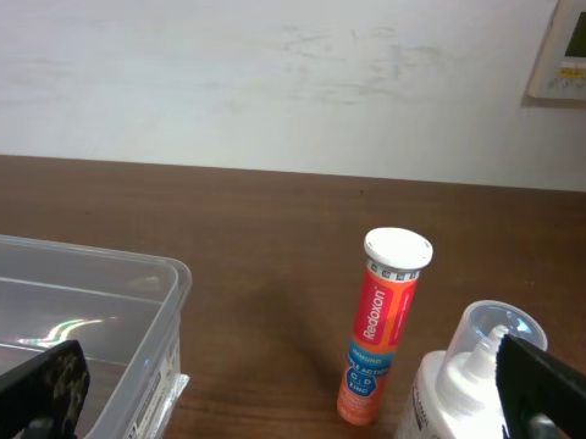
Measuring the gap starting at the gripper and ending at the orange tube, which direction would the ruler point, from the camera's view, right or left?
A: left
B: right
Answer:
B: right
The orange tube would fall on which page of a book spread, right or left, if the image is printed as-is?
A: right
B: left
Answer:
A: right
